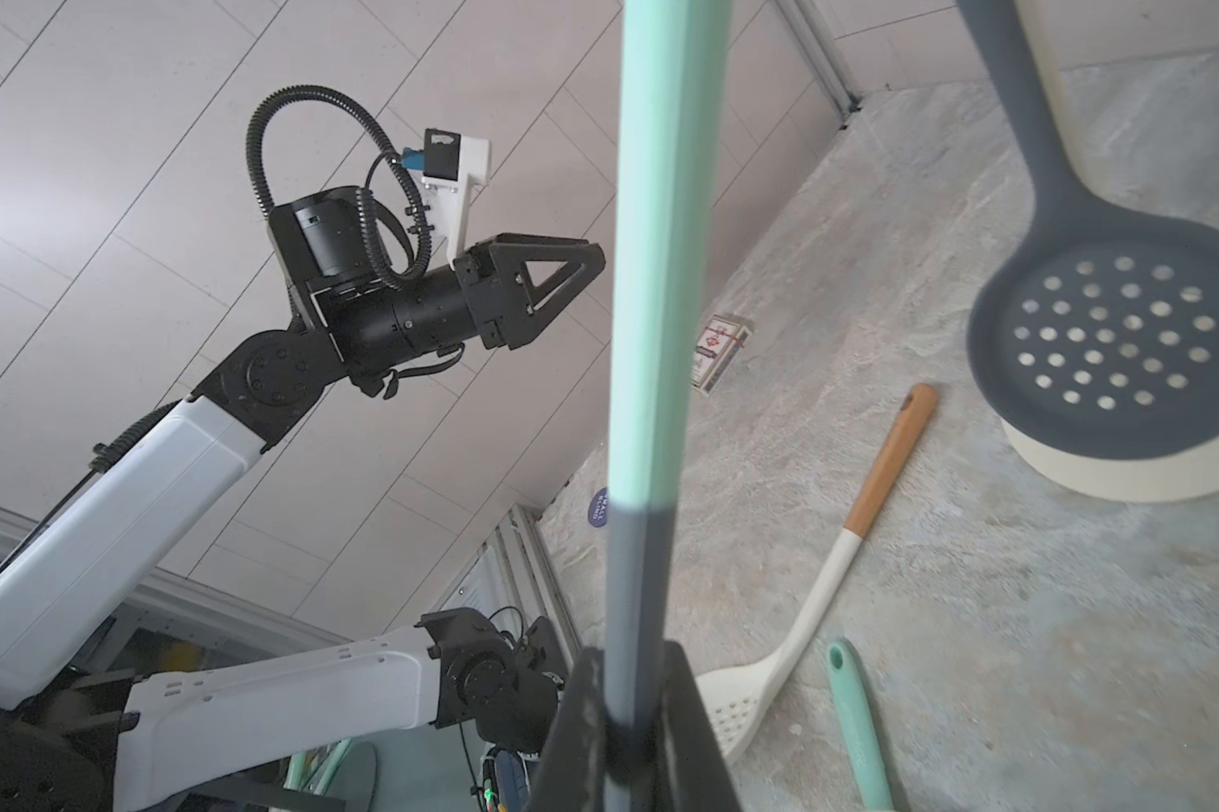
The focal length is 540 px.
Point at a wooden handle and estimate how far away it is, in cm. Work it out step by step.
Pixel: (919, 401)
Edges: (853, 532), (929, 386)
Size in the image = √((929 - 853)² + (532 - 386)²) = 165 px
Physical size ≈ 12.4 cm
Distance from the camera = focal length · physical size / size in the image = 540 · 12.4 / 165 = 40.6 cm
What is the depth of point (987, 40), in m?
0.181
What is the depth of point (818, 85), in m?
0.776
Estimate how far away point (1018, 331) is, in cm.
26.5
